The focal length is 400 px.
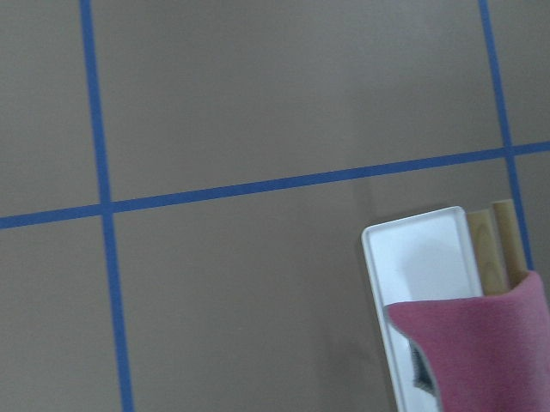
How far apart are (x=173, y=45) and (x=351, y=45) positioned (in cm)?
17.4

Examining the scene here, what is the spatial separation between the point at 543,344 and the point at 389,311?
10.5cm

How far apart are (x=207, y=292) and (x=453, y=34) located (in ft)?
1.180

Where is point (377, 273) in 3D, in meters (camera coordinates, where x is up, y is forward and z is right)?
(-0.062, 0.383, 0.098)

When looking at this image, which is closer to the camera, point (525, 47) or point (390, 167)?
point (390, 167)

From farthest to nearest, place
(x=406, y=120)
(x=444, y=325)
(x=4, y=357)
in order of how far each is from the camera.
(x=406, y=120)
(x=4, y=357)
(x=444, y=325)

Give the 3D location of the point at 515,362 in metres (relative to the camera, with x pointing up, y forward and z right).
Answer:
(-0.104, 0.267, 0.161)

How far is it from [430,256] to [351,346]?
11.7 cm

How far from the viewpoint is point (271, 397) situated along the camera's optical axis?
363 mm

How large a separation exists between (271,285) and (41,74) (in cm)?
28.2

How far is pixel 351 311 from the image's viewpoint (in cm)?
37.8

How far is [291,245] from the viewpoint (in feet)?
1.232

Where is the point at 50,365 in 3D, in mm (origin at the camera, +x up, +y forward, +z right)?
(-134, 341, -193)

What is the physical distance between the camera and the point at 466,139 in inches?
16.04

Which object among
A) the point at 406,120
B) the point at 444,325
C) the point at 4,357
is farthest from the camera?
the point at 406,120

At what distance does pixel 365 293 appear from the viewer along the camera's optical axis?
0.381 meters

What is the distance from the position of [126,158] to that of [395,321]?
27.2 cm

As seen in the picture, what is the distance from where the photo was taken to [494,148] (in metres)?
0.411

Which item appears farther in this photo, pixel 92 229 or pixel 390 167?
pixel 390 167

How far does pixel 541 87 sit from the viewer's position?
0.424 meters

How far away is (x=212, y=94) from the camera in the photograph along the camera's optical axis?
14.83 inches

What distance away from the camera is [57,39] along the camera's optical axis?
0.362 m
